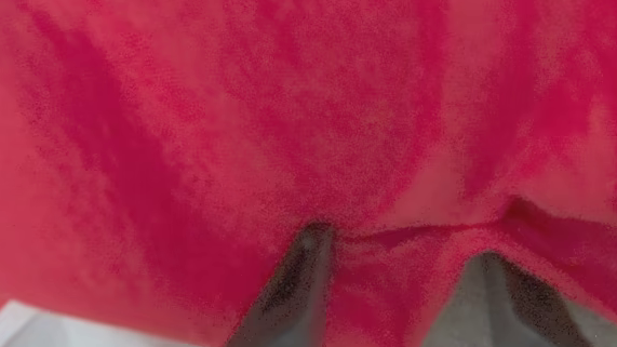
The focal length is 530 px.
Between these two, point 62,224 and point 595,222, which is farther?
point 62,224

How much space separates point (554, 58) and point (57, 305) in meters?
0.10

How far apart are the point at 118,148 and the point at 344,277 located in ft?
0.15

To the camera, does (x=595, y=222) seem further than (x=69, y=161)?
No

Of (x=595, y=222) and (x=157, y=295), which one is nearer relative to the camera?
(x=595, y=222)

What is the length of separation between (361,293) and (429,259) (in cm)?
1.6

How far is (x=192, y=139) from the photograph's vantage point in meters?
0.10

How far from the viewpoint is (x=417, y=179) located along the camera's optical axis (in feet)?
0.29

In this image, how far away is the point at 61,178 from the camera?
0.10 meters

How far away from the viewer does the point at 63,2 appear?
0.10 m

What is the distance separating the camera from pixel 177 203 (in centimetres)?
10.4

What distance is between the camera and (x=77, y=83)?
0.10 metres

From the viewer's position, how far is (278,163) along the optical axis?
0.10 metres

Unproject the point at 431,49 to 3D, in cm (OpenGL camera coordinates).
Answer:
(1.9, 1.9, -8.1)

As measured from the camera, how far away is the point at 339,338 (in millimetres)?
101

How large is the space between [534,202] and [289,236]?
0.147 ft

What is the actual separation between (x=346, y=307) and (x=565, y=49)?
59 mm

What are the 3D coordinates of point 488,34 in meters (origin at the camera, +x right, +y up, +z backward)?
(0.027, 0.021, -0.077)

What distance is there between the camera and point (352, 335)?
10.1 centimetres

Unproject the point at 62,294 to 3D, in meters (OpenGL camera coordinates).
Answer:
(-0.047, -0.023, -0.109)
